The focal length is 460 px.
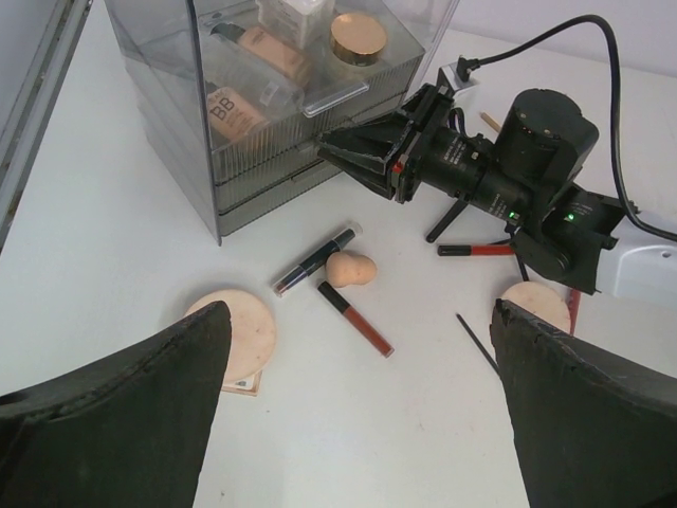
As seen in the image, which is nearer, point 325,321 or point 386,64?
point 386,64

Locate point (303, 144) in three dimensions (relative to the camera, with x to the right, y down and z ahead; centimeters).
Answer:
(-3.3, -10.5, 43.9)

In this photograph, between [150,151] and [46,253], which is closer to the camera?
[46,253]

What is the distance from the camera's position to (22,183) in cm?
49.8

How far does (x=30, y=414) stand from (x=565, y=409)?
0.307 ft

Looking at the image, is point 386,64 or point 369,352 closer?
point 386,64

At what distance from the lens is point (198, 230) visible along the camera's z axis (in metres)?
0.498

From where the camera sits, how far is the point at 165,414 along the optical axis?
0.102 m

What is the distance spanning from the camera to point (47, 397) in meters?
0.076

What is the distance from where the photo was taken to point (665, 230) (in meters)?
0.330

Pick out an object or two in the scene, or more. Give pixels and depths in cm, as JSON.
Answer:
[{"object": "green light", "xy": [569, 217], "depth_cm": 34.6}]

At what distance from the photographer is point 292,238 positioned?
514mm

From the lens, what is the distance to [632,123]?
0.701 m

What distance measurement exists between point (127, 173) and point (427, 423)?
41.9 cm

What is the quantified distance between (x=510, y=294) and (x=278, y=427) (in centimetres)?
29.2

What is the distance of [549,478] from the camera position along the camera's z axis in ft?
0.326

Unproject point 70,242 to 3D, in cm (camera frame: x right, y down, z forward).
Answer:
(-26.8, -1.1, 46.9)

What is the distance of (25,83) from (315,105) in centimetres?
40.8
